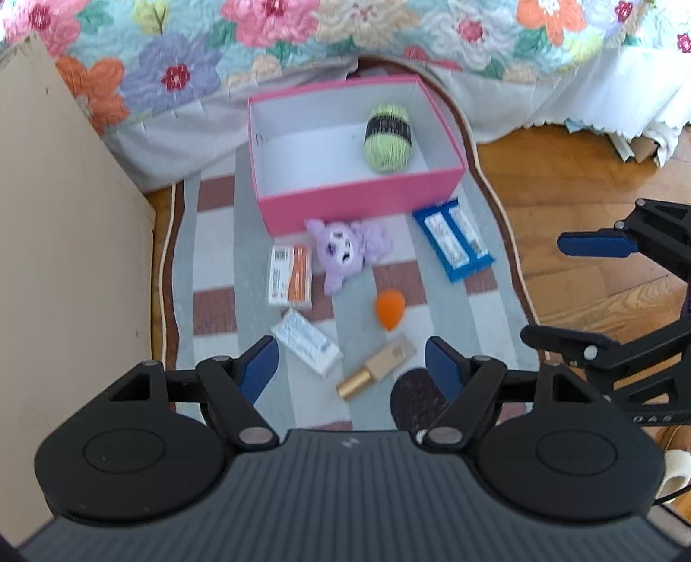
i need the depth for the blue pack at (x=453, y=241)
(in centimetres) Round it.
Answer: 46 cm
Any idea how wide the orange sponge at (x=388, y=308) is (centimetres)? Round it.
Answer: 4 cm
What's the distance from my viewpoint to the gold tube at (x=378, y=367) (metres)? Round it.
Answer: 0.38 m
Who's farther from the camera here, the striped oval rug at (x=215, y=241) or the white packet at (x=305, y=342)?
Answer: the striped oval rug
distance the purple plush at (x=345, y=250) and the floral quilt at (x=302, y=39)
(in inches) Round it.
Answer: 14 in
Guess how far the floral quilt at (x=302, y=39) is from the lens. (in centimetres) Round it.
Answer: 41 cm
